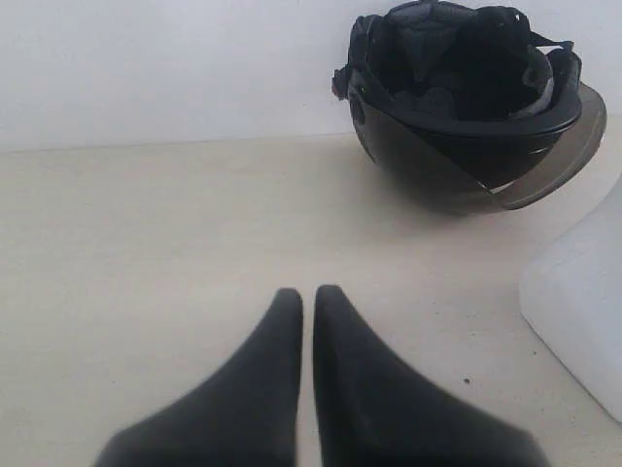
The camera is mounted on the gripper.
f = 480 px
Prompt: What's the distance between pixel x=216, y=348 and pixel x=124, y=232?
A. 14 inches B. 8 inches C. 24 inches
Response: B. 8 inches

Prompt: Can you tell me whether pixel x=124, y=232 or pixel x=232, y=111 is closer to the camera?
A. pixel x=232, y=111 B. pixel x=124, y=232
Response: B. pixel x=124, y=232

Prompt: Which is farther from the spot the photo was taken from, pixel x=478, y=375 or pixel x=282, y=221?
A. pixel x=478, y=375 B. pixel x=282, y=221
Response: B. pixel x=282, y=221

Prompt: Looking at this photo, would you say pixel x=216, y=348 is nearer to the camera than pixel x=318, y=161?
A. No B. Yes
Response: B. Yes

